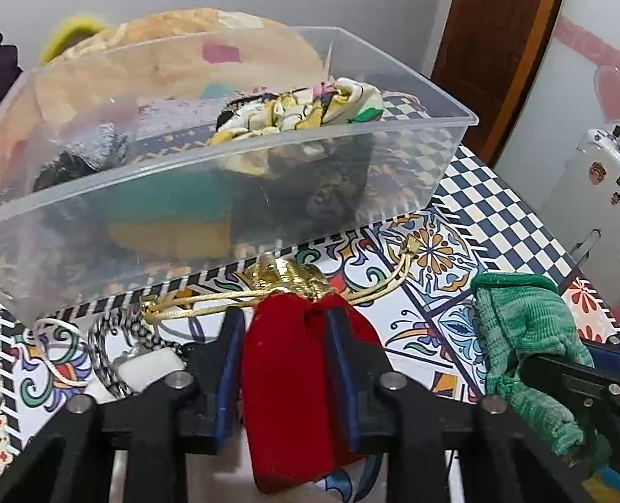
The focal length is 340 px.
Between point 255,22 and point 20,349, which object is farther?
point 255,22

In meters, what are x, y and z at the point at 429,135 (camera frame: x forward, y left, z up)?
(0.151, -0.059, 0.056)

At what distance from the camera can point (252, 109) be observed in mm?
174

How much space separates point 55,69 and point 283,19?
158.4 cm

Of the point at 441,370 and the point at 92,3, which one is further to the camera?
the point at 92,3

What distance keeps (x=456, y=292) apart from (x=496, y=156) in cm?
137.9

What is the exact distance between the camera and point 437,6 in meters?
1.685

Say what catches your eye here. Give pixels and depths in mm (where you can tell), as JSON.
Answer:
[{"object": "red velvet drawstring pouch", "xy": [293, 397], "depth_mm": 105}, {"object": "clear plastic storage bin", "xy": [199, 183]}]

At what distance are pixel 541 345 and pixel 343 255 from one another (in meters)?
0.112

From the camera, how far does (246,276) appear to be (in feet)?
0.540

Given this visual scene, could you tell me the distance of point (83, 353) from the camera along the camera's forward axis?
125mm

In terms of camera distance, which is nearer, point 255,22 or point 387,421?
point 387,421

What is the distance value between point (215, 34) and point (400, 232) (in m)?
0.190

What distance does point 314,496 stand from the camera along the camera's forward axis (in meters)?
0.089

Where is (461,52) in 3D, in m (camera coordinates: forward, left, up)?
(1.740, -1.002, 1.259)

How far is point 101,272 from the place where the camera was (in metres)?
0.126

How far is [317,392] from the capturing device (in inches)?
4.27

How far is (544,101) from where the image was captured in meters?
0.963
